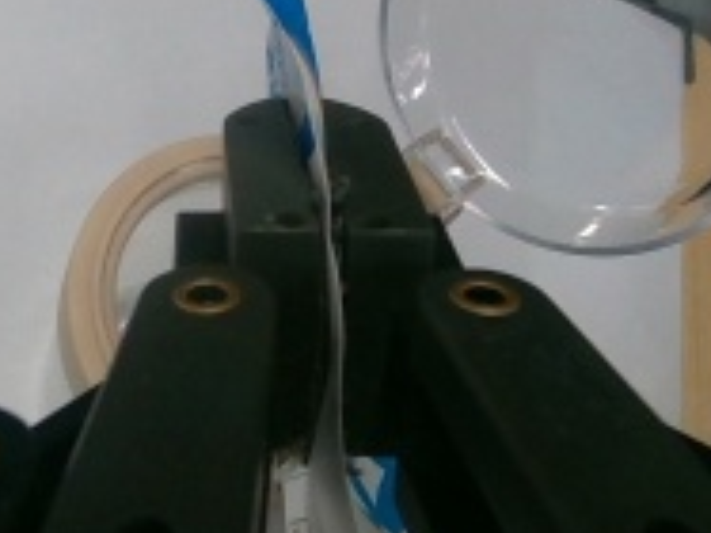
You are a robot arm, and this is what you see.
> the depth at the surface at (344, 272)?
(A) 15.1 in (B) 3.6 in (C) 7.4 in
B
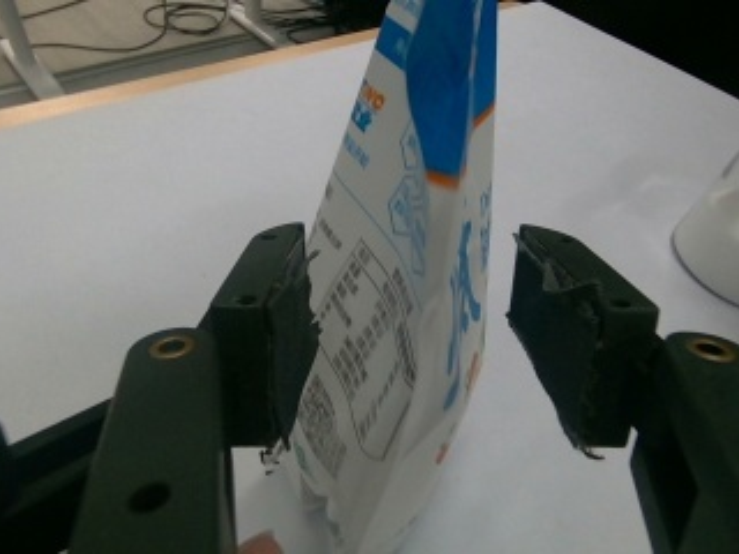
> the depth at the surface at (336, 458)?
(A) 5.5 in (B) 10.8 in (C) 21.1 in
A
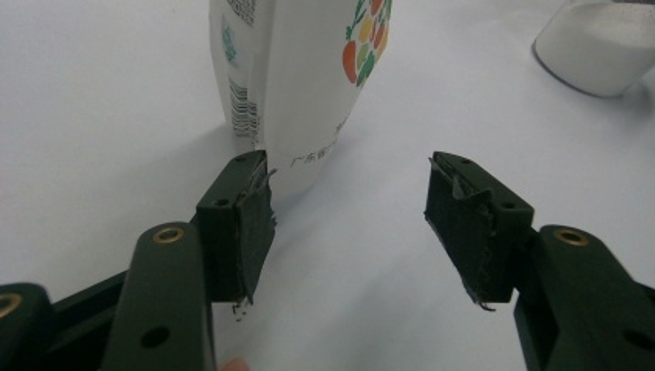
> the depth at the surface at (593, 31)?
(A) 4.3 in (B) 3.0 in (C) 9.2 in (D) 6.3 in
C
